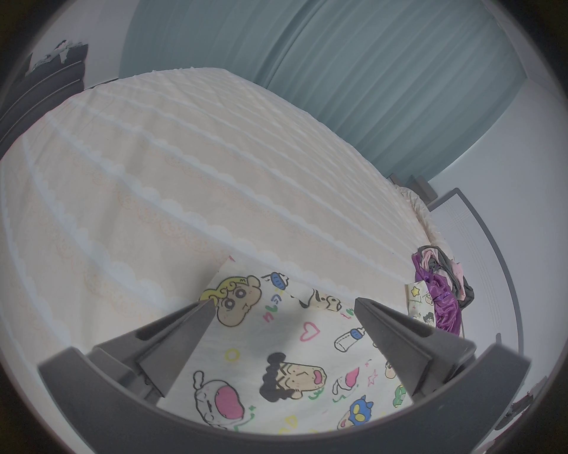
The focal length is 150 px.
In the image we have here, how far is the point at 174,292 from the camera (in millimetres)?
100

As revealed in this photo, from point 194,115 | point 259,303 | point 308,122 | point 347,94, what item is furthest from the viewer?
point 347,94

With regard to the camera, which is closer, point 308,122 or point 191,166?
point 191,166

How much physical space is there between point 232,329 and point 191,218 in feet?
0.360

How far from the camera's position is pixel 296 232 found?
8.08 inches

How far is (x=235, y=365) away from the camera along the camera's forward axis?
8.9 cm

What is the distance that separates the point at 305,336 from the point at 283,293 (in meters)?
0.050

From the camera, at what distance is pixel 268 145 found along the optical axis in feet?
0.971

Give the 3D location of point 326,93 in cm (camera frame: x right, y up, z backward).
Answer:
(29.7, 92.1, -82.3)

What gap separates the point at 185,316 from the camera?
0.206ft

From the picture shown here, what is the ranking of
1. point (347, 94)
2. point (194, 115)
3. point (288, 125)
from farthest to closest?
1. point (347, 94)
2. point (288, 125)
3. point (194, 115)

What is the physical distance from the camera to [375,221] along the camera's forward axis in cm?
38.0

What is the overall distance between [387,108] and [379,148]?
0.323m

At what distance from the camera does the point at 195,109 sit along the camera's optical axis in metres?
0.247

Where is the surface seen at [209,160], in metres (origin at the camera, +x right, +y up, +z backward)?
(-0.103, 0.093, -0.193)

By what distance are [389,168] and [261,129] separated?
1331 millimetres

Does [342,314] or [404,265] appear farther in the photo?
[404,265]

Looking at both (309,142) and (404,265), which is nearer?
(404,265)

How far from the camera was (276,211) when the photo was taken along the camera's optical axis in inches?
8.15

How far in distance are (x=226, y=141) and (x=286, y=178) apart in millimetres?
123

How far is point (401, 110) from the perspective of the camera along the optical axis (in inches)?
30.62

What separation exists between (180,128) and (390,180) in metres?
1.588

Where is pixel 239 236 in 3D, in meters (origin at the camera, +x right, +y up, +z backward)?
(-0.046, -0.009, -0.159)
